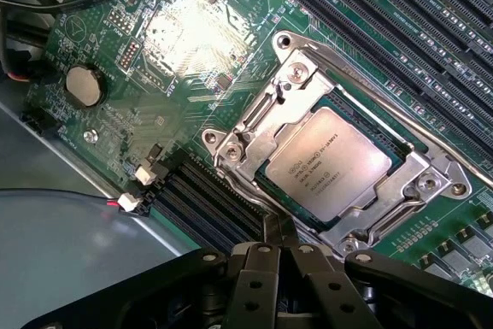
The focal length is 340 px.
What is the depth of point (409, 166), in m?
0.133
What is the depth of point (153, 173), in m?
0.156
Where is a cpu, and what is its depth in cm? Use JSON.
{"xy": [336, 164], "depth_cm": 14.1}
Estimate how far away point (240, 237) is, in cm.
17.5
